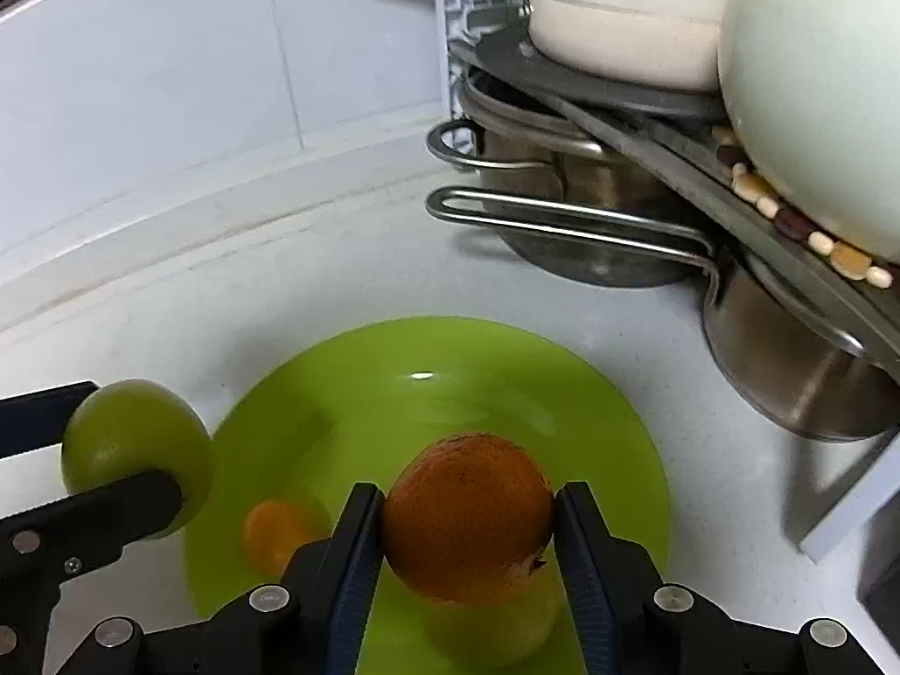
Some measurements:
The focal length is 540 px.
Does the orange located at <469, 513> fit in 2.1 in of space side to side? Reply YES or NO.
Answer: YES
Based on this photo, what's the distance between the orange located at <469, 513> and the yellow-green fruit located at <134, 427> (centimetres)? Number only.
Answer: 9.6
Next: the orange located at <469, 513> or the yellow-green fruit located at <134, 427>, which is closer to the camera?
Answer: orange
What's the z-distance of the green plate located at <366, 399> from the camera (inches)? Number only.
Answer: 11.1
